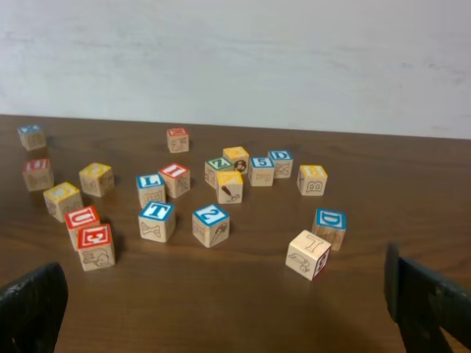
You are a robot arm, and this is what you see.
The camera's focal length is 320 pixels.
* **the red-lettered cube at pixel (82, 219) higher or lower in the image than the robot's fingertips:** higher
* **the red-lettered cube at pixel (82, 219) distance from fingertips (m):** 0.27
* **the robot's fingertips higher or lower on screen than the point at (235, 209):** lower
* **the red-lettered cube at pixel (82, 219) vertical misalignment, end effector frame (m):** 0.11 down
